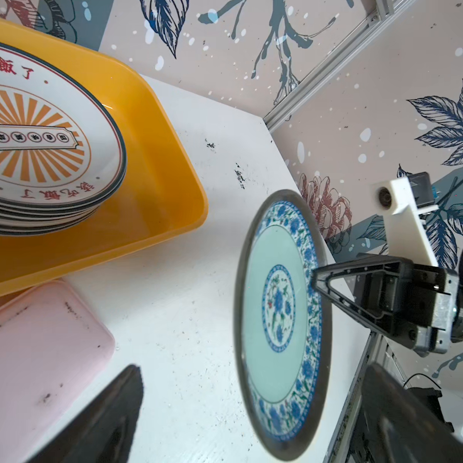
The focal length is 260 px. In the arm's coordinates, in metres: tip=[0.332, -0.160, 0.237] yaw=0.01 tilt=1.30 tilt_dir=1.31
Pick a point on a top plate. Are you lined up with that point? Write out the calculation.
Top plate: at (2, 129)
Spot straight below the gripper: (63, 433)
Error right in the picture: about -0.151 m
Error up in the picture: about 0.201 m
Picture right, in the arm's axes = (cos(yaw), sin(yaw)) = (cos(0.01), sin(0.01)) = (1.000, 0.010)
Picture up, in the arm's axes = (-sin(yaw), cos(yaw)) = (-0.010, 1.000)
Move = error right * picture right + error up * picture up = -0.151 * (1.000, 0.010) + 0.201 * (-0.010, 1.000) = (-0.153, 0.199) m
New position = tip + move = (0.332, -0.160) + (-0.153, 0.199) = (0.179, 0.039) m
Distance to move = sqrt((-0.153)^2 + 0.199^2) = 0.251 m
Lined up (within 0.02 m)? 0.251 >= 0.02, so no
